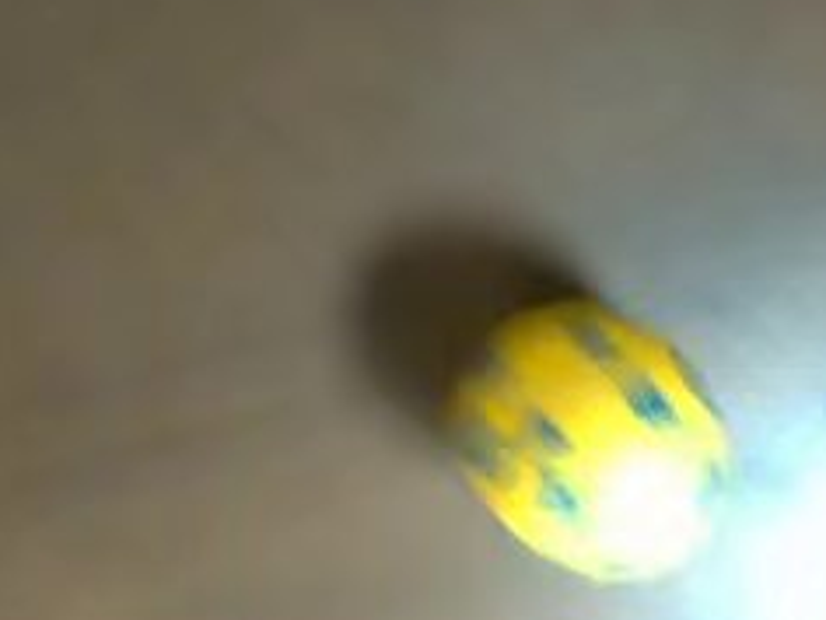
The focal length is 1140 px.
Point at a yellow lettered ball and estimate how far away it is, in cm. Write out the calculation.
Location: (593, 432)
Opposite edges: (490, 338), (698, 546)
Apparent size = sqrt((698 - 490)^2 + (546 - 338)^2) = 294 px
Physical size ≈ 7.4 cm
Depth = focal length * physical size / apparent size = 1140 * 7.4 / 294 = 28.7 cm
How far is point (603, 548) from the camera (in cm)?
27.3
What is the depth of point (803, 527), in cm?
35.3
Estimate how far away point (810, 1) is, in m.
0.32
